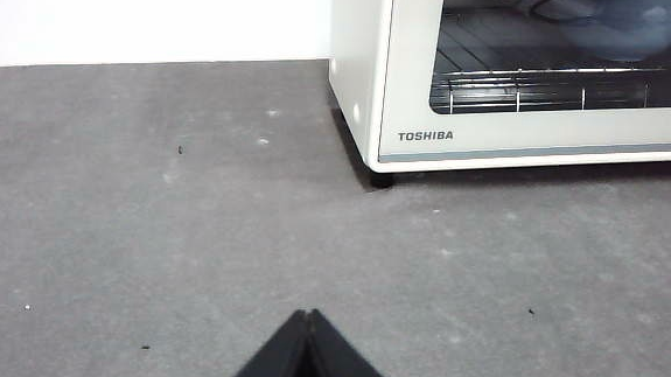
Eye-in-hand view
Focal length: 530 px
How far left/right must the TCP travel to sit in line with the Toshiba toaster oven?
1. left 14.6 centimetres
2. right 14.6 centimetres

2.

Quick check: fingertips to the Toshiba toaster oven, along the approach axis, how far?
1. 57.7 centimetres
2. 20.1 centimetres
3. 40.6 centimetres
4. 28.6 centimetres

4.

